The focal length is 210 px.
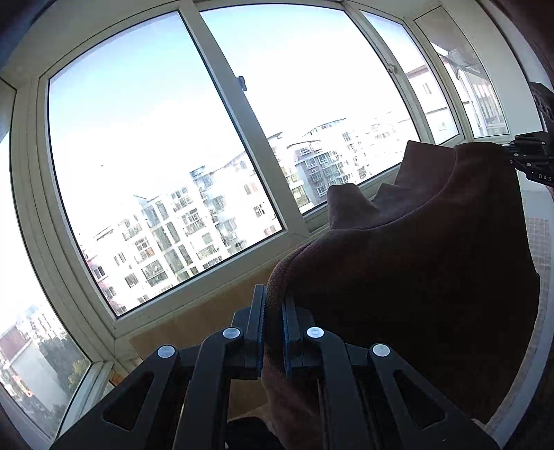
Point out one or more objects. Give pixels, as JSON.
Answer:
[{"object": "window", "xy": [215, 97]}, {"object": "brown garment", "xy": [415, 249]}]

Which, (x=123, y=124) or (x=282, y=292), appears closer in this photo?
(x=282, y=292)

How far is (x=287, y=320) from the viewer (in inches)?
3.34

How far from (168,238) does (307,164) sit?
0.461 m

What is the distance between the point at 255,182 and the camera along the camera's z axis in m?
0.570

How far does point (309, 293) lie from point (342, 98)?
0.768 meters

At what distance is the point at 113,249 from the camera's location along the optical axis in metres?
0.479

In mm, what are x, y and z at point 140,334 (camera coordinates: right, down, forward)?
(-387, 290, 473)

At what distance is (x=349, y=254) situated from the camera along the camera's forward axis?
0.424 feet

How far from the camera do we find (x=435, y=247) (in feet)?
0.461

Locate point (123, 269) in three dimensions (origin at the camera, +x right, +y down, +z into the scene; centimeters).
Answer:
(-43.4, 10.2, 49.5)

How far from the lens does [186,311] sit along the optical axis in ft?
1.659

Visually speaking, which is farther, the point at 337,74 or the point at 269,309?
the point at 337,74

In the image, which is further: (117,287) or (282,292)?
(117,287)

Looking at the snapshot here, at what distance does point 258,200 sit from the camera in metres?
0.578

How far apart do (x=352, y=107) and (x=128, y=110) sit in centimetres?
75.9

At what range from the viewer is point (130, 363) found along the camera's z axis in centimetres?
48.1

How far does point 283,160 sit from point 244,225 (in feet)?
0.734
